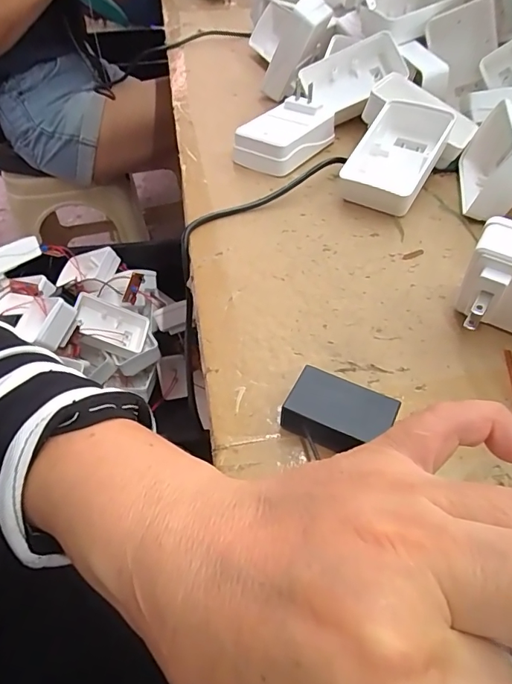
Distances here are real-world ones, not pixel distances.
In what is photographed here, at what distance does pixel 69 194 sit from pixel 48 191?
47 mm

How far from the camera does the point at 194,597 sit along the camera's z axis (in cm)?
11.6

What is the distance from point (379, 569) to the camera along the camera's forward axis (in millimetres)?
97

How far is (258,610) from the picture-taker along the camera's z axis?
103 mm

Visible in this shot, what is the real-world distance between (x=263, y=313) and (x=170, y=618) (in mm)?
179

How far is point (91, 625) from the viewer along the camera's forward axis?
335mm

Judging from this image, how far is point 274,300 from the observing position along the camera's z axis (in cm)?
27.9

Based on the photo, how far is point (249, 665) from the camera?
0.100 meters

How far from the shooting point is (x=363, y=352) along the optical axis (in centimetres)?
25.1

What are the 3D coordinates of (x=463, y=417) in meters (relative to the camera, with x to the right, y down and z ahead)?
(0.064, 0.023, 0.141)

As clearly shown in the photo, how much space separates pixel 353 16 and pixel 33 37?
0.652 meters

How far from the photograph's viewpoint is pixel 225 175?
1.271 ft

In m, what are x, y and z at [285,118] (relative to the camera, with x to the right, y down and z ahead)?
(0.025, -0.192, 0.393)

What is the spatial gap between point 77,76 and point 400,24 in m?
0.756

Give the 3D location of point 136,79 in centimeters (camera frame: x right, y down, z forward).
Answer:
(-26.7, -58.6, 101.8)

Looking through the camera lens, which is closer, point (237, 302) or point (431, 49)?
point (237, 302)

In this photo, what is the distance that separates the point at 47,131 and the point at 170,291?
0.507m

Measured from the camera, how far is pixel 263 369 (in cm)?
24.4

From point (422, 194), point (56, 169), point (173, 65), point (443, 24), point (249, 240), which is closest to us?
point (249, 240)

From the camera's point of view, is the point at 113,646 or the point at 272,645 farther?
the point at 113,646

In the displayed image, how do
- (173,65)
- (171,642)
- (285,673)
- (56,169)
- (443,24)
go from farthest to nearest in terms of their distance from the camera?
(56,169), (173,65), (443,24), (171,642), (285,673)

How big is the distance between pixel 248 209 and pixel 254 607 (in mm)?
288

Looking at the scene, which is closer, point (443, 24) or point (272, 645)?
point (272, 645)
